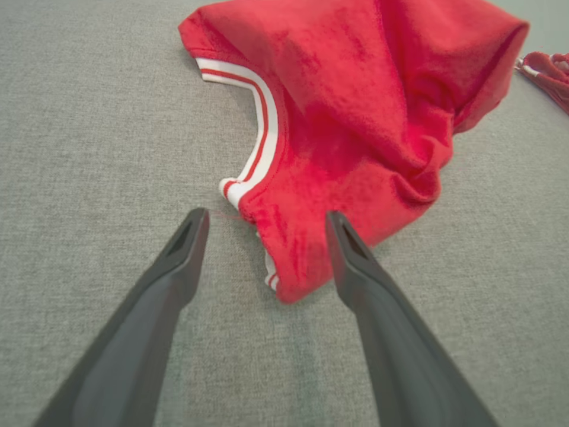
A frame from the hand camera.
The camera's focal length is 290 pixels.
Operator: How far back from the lens is point (x=246, y=367)?
Robot: about 11.6 centimeters
Operator: farther from camera: point (x=489, y=294) or point (x=5, y=312)?
Robot: point (x=489, y=294)
Operator: Estimate how far from the lens point (x=332, y=233) is.
Robot: about 9.6 centimeters
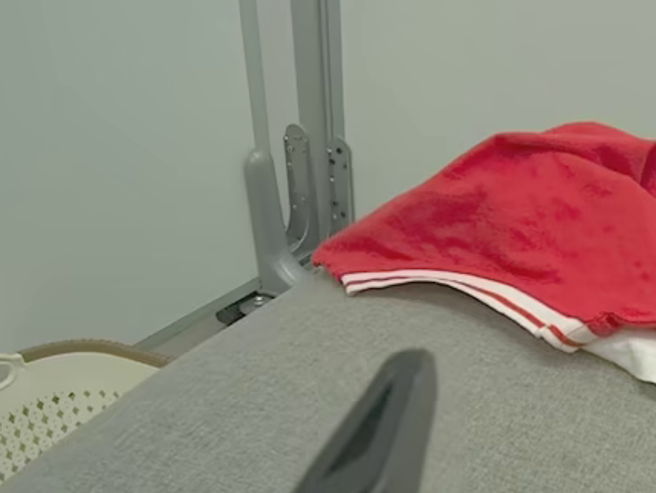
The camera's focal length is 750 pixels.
Operator: How far back from the lens is point (x=584, y=5)?
Robot: about 79.6 centimeters
Operator: farther from camera: point (x=211, y=320) or point (x=312, y=293)?
Robot: point (x=211, y=320)
Operator: Estimate how far from the lens point (x=94, y=123) is.
Robot: about 79.3 centimeters
